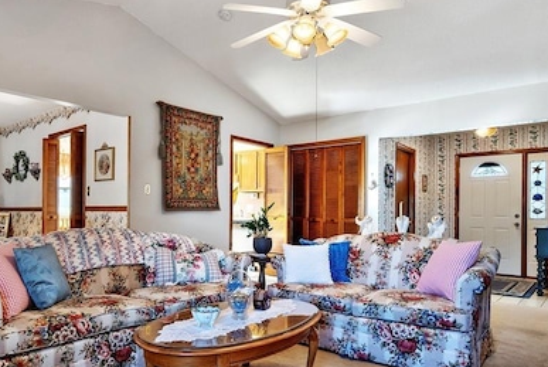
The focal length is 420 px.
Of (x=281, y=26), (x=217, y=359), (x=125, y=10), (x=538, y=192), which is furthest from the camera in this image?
(x=538, y=192)

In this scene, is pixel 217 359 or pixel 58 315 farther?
pixel 58 315

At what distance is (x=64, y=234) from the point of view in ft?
9.92

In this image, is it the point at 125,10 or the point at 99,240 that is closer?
the point at 99,240

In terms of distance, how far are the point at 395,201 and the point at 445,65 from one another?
2.16 metres

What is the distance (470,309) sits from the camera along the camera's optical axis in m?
2.72

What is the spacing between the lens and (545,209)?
276 inches

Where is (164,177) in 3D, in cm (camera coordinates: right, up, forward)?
(-125, 6, 467)

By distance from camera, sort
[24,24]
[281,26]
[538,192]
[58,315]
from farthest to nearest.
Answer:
[538,192], [24,24], [281,26], [58,315]

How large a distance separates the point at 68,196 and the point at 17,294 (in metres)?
2.93

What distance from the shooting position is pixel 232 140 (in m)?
5.75

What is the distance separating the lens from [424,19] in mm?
4032

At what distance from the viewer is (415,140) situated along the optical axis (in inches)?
284

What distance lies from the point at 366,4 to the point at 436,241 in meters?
1.98

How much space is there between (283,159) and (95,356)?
4318 millimetres

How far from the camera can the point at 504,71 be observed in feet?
15.7

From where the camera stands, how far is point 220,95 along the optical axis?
5.52 metres

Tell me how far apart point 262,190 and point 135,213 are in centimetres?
247

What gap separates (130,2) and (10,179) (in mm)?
4090

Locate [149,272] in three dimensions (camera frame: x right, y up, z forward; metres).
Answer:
(-1.03, -0.73, 3.33)

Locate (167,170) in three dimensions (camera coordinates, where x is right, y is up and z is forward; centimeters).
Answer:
(-123, 14, 471)

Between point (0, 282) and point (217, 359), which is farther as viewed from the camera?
point (0, 282)

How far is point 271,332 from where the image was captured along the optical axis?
2.14 meters
